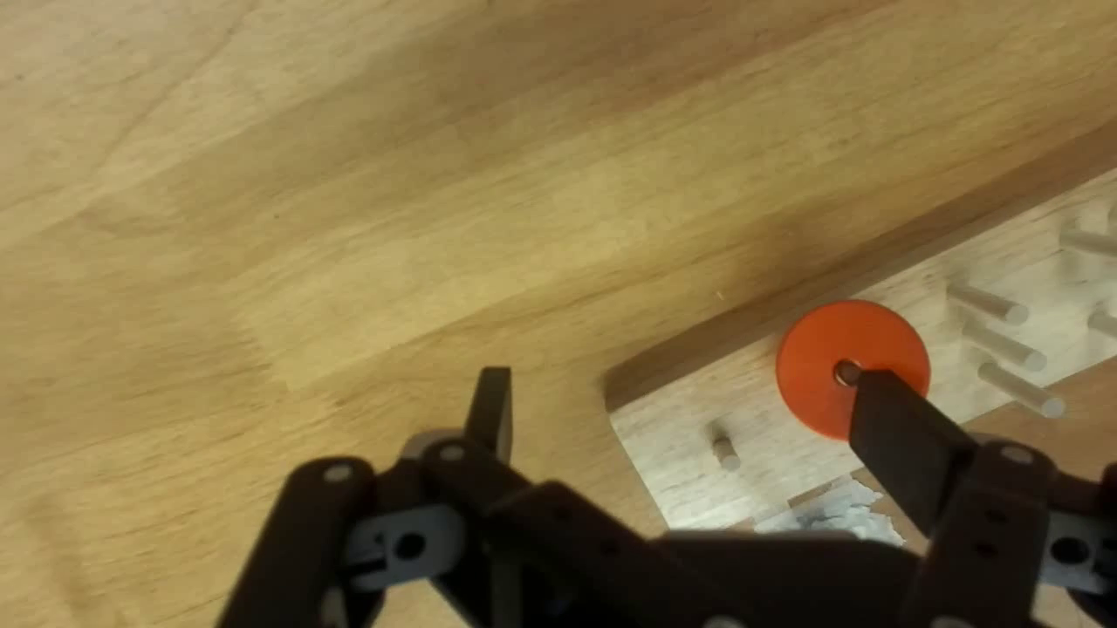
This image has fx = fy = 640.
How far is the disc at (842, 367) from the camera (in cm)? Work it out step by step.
Physical size ≈ 3.6 cm
Edge pixels: (785, 400), (912, 328)
Size in the image = √((912 − 785)² + (400 − 328)²) = 146 px
Depth = focal length × physical size / size in the image = 640 × 3.6 / 146 = 15.8 cm
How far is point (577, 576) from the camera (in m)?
0.080
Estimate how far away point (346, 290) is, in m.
0.199
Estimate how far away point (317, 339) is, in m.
0.204
